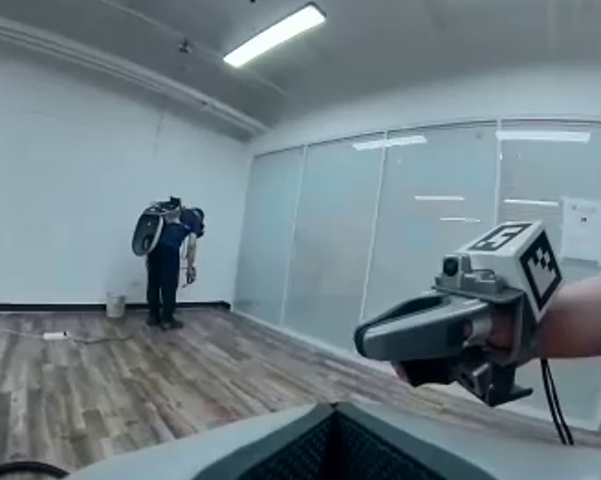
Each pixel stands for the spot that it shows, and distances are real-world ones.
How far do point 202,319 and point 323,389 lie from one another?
6.832ft

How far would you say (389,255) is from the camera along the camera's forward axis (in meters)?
2.550

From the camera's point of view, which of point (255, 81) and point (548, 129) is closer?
point (548, 129)

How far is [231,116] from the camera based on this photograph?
3.879 metres

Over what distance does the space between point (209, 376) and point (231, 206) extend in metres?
2.596

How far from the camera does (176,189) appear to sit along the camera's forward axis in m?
3.578

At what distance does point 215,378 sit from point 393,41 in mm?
3864

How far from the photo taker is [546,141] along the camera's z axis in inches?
68.88

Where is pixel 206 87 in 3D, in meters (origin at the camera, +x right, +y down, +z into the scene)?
(-1.285, -2.085, 3.530)

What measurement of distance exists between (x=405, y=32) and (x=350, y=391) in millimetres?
3688

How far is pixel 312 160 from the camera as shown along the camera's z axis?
344.7 centimetres

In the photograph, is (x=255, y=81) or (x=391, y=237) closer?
(x=391, y=237)

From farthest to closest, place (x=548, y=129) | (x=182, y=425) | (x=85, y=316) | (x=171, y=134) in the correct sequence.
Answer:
(x=171, y=134) > (x=85, y=316) > (x=548, y=129) > (x=182, y=425)

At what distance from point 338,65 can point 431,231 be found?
2.407 meters

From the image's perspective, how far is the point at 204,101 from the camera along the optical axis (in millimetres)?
3552

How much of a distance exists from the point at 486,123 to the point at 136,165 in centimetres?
380.4

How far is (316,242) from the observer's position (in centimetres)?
318.0

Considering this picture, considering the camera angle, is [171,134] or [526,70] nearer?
[526,70]

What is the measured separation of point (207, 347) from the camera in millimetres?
2827

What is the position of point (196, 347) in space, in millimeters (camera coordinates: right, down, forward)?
(-1136, 1131, 2776)

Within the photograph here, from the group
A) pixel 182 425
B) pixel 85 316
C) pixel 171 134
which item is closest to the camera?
pixel 182 425

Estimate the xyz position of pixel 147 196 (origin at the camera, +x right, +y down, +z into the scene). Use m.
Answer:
(-1.904, -0.567, 3.289)

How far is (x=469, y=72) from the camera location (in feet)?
7.489
